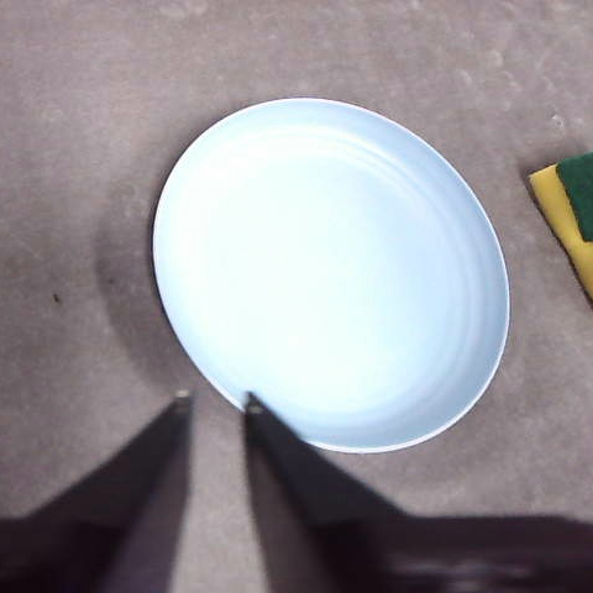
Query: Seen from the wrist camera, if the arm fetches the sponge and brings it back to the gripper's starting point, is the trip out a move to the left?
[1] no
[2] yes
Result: 1
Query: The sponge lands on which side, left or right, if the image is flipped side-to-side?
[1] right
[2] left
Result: 2
